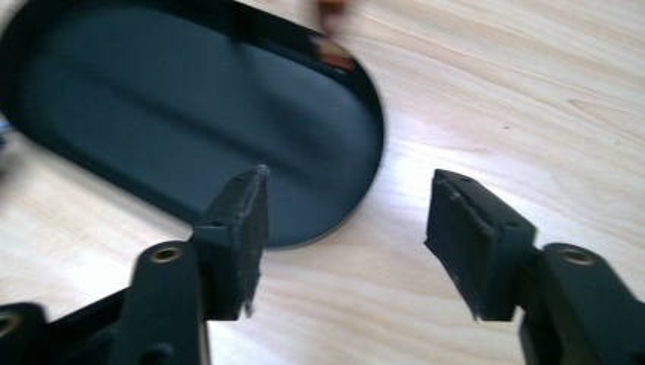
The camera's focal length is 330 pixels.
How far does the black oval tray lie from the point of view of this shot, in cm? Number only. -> 25.1
